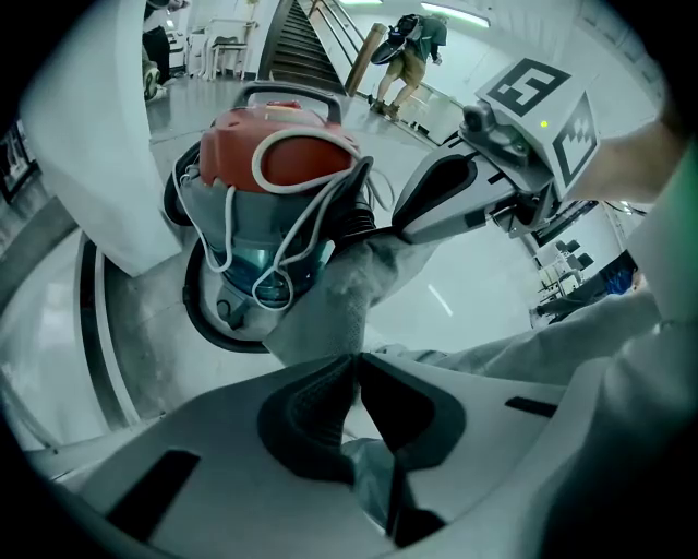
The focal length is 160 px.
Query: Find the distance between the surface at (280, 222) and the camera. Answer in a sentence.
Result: I'd estimate 0.179 meters.
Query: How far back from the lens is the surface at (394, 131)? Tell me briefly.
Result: Close to 1.066 meters.
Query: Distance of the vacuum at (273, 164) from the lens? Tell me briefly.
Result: Estimated at 0.130 meters.
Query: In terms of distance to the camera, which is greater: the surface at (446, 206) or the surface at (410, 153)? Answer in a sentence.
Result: The surface at (410, 153) is the more distant one.
